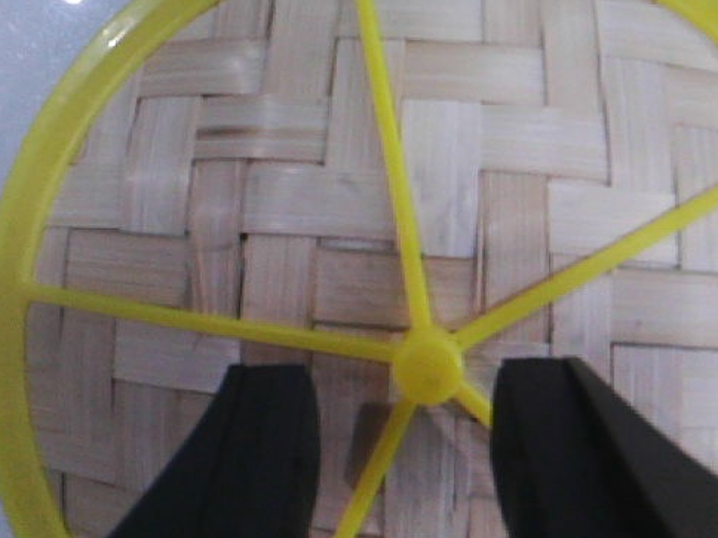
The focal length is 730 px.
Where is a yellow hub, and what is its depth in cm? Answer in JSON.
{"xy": [429, 362], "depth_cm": 14.5}
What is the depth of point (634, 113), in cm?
16.2
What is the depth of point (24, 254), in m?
0.18
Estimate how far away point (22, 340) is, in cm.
17.5
